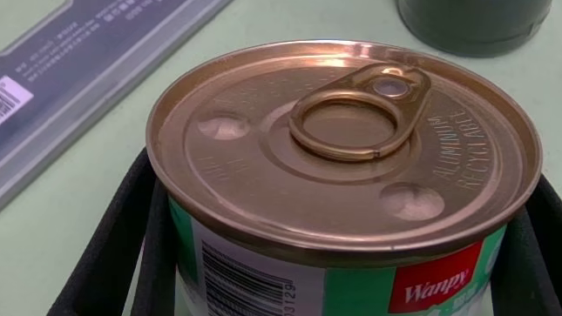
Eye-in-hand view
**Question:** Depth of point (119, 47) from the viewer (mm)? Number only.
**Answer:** 171

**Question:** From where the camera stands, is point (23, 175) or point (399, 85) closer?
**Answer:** point (399, 85)

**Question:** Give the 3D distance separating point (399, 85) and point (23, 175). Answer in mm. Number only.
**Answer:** 107

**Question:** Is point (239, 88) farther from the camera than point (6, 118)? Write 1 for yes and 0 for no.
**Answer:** 0

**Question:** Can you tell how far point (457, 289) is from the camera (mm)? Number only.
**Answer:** 91

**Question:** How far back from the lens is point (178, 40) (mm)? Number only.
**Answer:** 184

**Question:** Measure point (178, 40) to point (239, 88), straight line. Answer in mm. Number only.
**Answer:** 76

